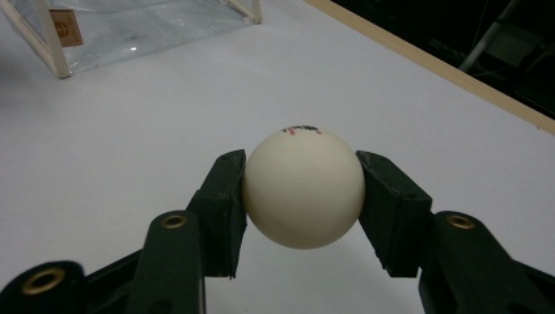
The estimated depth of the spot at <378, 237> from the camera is 7.9 cm.
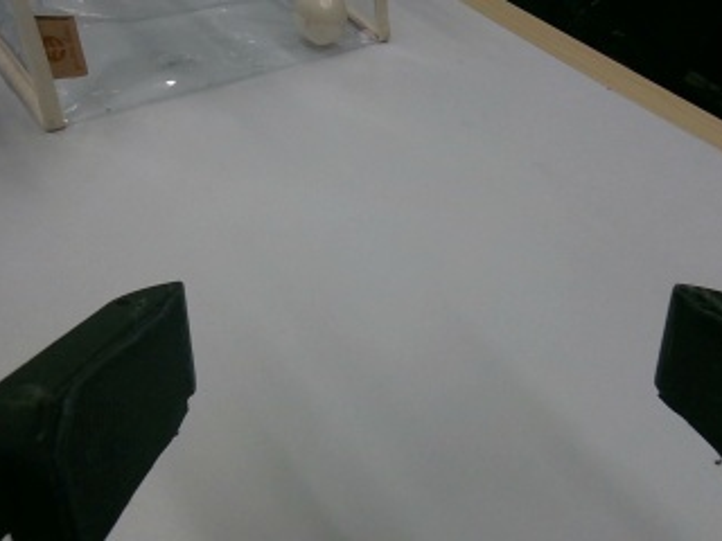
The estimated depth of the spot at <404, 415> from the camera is 18.9 cm.
